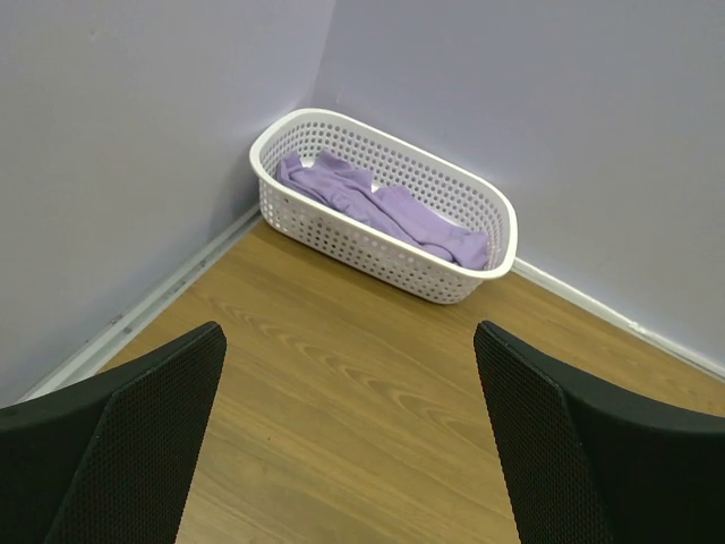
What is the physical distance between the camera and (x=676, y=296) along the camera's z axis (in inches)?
26.25

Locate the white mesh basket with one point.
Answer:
(374,255)

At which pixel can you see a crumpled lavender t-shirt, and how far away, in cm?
(380,206), 64.9 cm

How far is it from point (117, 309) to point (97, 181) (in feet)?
0.501

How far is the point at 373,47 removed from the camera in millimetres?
632

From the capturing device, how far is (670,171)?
575mm

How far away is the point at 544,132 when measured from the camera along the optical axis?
607 mm

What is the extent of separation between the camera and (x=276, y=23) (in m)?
0.505

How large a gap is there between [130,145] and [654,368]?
0.720 metres

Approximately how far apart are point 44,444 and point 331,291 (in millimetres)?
476

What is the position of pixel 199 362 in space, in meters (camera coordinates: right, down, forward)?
(-0.048, 0.024, 0.128)

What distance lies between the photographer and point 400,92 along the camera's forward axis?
2.146 ft

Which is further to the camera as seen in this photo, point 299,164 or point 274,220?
point 299,164

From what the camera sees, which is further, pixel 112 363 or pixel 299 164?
pixel 299 164

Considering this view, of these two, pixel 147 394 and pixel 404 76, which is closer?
pixel 147 394

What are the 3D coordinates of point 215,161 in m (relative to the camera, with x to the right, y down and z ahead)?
(-0.175, -0.136, 0.514)

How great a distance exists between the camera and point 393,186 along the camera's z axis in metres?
0.698

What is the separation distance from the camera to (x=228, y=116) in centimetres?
49.8

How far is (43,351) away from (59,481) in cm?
39.9
